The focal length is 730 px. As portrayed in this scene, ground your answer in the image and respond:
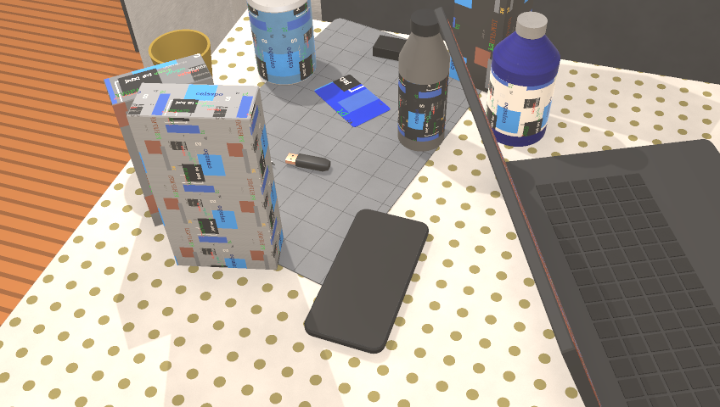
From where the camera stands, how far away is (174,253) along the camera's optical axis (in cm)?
69.8

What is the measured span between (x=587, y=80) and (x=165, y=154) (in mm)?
539

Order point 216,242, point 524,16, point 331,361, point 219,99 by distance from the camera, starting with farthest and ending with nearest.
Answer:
1. point 524,16
2. point 216,242
3. point 331,361
4. point 219,99

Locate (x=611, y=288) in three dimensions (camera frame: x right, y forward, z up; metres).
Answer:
(0.229, 0.664, -0.078)

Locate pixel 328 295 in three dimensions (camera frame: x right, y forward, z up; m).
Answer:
(-0.029, 0.672, -0.085)

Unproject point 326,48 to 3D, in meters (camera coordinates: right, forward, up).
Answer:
(-0.044, 0.951, 0.202)

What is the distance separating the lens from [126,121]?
64.8cm

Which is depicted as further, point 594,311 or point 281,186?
point 281,186

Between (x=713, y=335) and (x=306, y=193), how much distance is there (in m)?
0.407

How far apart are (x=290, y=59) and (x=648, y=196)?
428 mm

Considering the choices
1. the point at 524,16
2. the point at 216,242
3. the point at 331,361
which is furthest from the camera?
the point at 524,16

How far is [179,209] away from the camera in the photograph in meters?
0.649

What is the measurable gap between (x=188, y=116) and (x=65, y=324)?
0.809 ft

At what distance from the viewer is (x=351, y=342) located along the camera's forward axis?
0.637m

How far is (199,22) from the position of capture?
5.889 feet

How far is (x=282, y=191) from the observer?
0.777 meters

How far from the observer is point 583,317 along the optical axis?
2.117ft

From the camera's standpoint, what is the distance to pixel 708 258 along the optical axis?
686 millimetres

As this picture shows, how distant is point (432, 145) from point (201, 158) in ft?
0.976

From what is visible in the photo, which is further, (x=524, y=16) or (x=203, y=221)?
(x=524, y=16)

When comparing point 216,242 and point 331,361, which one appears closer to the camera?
point 331,361

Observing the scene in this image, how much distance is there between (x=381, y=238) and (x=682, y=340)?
0.283 m

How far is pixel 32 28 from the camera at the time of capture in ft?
7.423
